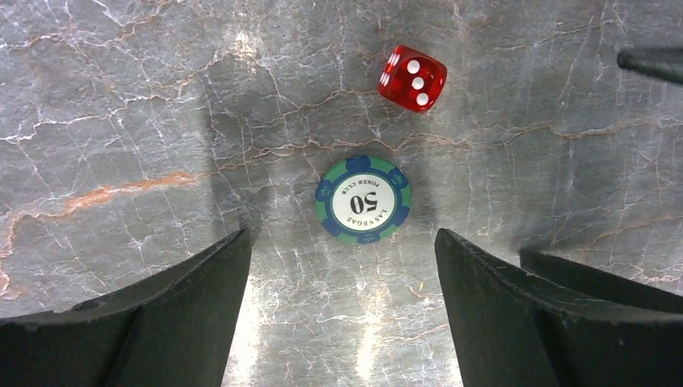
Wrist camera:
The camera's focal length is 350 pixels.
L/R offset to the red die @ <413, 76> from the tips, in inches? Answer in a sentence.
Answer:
For the fingers to line up with the red die @ <413, 76>, the hand should shift 0.9 in right.
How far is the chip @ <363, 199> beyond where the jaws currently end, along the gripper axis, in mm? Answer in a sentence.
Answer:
The chip @ <363, 199> lies ahead of the gripper tips, along the gripper axis, by 9 mm.
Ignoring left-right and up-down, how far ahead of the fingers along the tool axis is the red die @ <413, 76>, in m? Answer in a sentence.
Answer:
Looking down the gripper's axis, the fingertips are behind the red die @ <413, 76> by 0.018 m.
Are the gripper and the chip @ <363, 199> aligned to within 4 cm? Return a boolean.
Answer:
True
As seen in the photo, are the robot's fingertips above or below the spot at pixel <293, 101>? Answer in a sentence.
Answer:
The robot's fingertips appear below the spot at pixel <293, 101> in the photo.
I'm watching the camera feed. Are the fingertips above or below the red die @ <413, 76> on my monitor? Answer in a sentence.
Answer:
The fingertips appear below the red die @ <413, 76> in the picture.
